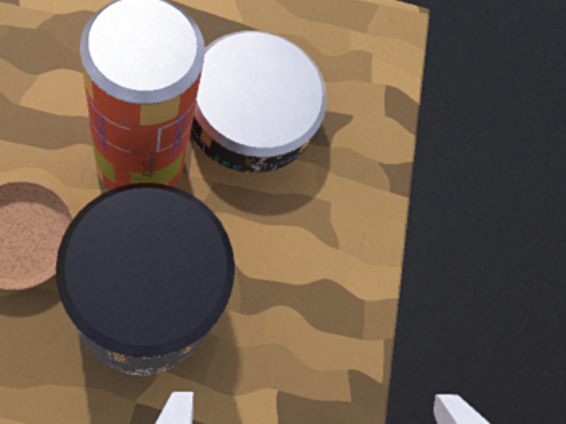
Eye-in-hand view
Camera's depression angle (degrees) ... 68 degrees
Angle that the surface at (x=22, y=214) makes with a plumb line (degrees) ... 90 degrees
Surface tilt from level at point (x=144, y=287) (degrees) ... 0 degrees
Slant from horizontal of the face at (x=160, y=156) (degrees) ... 90 degrees
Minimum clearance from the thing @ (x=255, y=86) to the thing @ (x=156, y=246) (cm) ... 6.1 cm
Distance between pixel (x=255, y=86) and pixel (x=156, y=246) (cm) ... 15.2 cm
